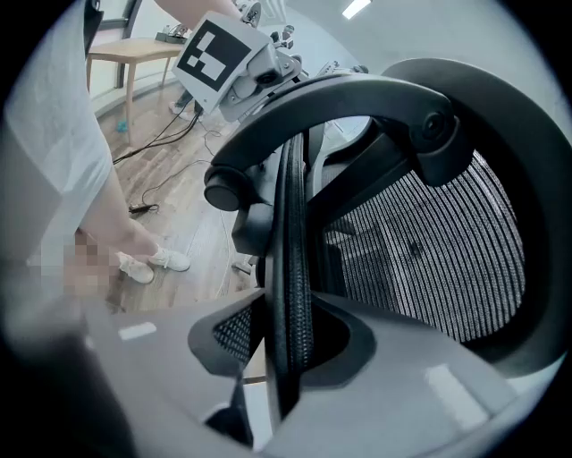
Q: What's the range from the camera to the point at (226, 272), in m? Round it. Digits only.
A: 0.86
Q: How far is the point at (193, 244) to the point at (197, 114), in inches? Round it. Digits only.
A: 57
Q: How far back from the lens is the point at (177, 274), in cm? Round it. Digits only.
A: 66
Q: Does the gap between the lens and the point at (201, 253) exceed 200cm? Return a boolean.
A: false
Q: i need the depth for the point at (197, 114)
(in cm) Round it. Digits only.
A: 110
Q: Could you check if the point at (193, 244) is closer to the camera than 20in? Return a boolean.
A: false
